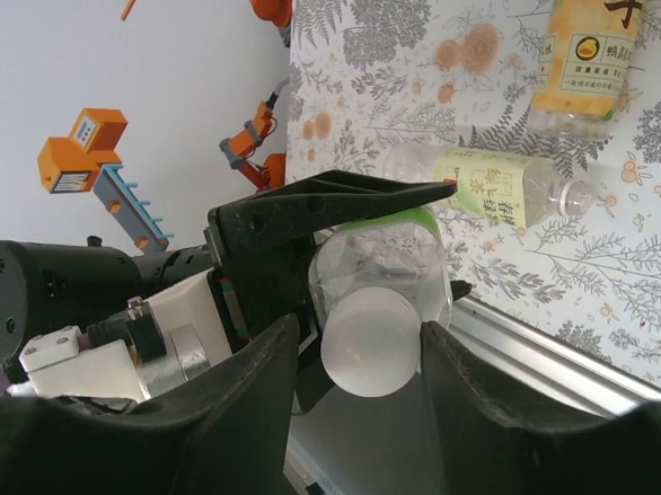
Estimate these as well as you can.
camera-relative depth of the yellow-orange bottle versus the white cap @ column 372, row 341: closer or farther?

Farther.

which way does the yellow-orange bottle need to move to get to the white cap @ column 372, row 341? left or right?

Left.

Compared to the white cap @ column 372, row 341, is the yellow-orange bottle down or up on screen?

Up.

